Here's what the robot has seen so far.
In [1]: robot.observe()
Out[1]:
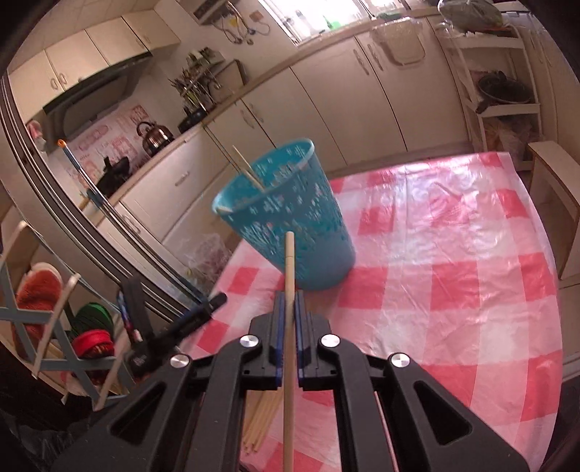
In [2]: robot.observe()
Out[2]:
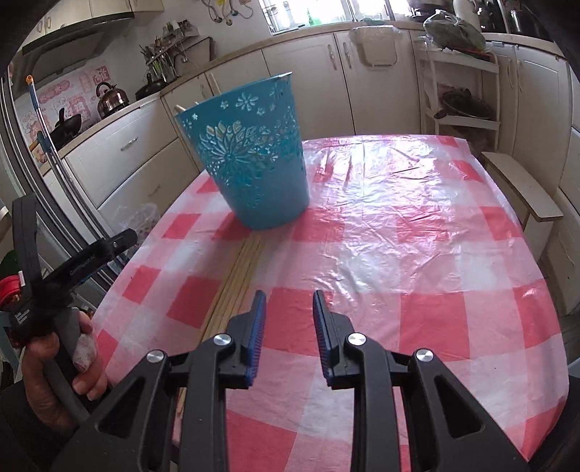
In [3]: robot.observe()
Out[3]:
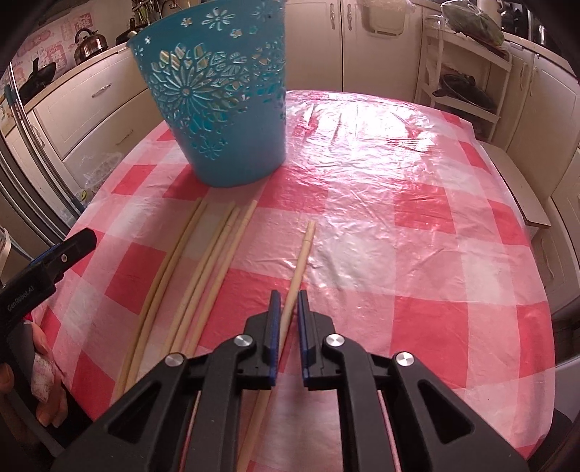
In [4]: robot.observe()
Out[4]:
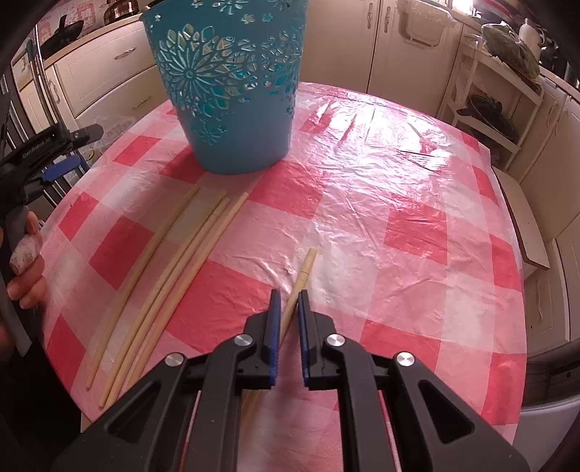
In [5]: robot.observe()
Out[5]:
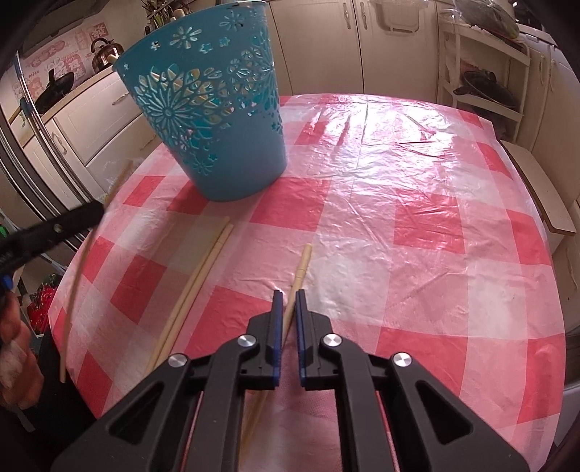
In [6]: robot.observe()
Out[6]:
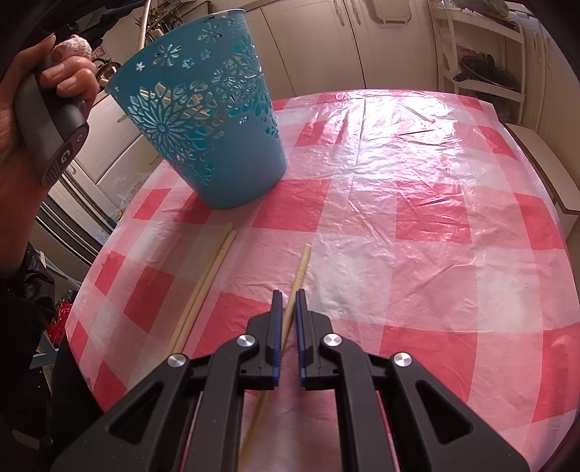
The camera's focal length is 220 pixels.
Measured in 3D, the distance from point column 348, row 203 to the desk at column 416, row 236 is 5.6cm.
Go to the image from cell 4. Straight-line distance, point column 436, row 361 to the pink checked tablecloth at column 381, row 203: 12.5cm.
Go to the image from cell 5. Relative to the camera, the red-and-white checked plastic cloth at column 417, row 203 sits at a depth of 15.0cm.
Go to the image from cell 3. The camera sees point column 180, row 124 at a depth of 13.7cm.
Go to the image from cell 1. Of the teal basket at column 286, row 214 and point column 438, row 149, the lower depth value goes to the teal basket at column 286, row 214.
